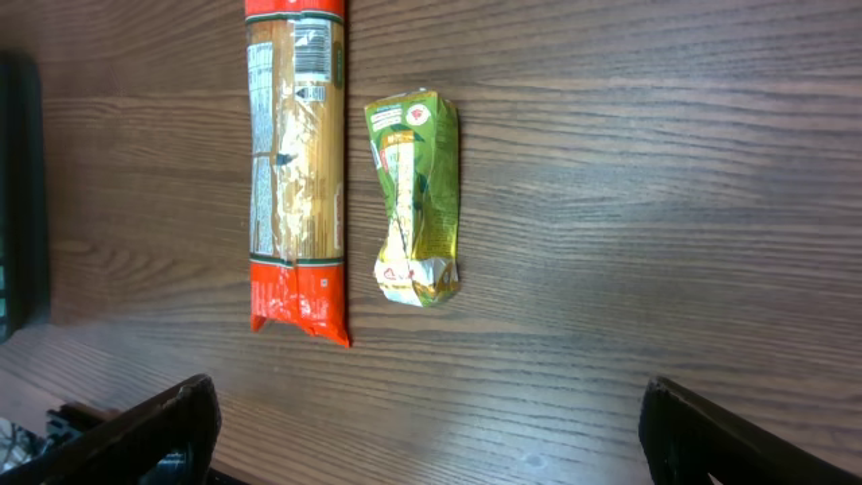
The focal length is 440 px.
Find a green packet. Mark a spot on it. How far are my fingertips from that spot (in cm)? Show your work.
Where the fingertips would meet: at (426, 401), depth ~ 9.5 cm
Green packet: at (411, 119), depth ~ 27.4 cm
Forward = object depth - fingertip depth = 27.4 - 9.5 = 17.9 cm
Right of the fingertips ~ -1.0 cm
Down from the fingertips ~ -11.1 cm
Distance = sqrt(forward**2 + right**2 + down**2) = sqrt(17.9**2 + (-1.0)**2 + (-11.1)**2) = 21.1 cm
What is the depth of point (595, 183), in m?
0.274
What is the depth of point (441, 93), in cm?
31.1
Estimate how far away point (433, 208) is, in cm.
28.6
